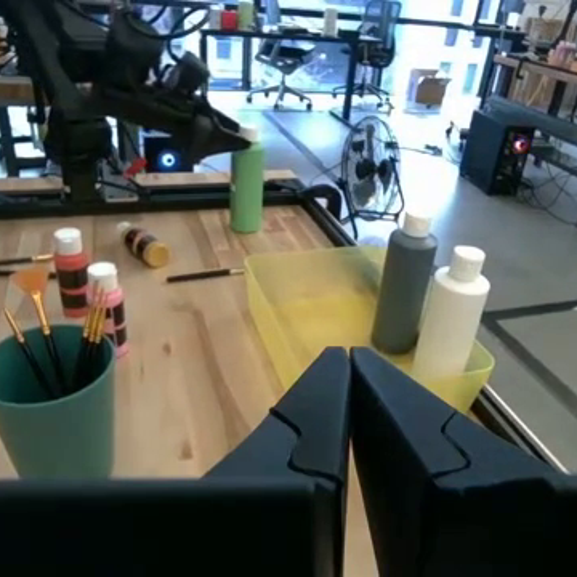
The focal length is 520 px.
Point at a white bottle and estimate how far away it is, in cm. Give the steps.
Position in the image: (460, 289)
Edges: (426, 308), (478, 323)
Span in the image = √((478 - 426)² + (323 - 308)²) = 54 px
Real span ≈ 4.8 cm
Depth = focal length · real span / span in the image = 520 · 4.8 / 54 = 46.2 cm
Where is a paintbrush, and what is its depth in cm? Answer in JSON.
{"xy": [18, 335], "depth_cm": 36.4}
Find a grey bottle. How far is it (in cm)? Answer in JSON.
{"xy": [414, 242], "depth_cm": 51.7}
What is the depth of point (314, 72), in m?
4.942
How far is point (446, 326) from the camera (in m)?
0.468
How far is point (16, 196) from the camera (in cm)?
84.0
